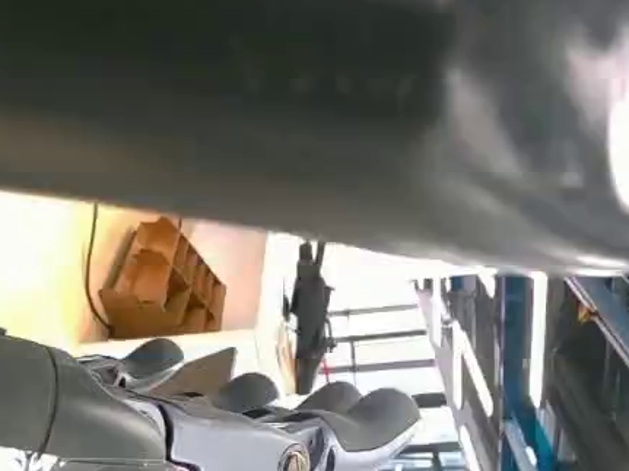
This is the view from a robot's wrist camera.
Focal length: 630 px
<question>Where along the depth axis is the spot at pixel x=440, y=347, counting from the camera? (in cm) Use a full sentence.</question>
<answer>The range from the camera to the spot at pixel x=440, y=347 is 484.1 centimeters.</answer>
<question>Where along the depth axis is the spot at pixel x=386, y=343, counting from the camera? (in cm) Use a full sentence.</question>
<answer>The range from the camera to the spot at pixel x=386, y=343 is 483.1 centimeters.</answer>
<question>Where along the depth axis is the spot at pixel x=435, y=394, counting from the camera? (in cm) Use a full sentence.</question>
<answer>The range from the camera to the spot at pixel x=435, y=394 is 480.0 centimeters.</answer>
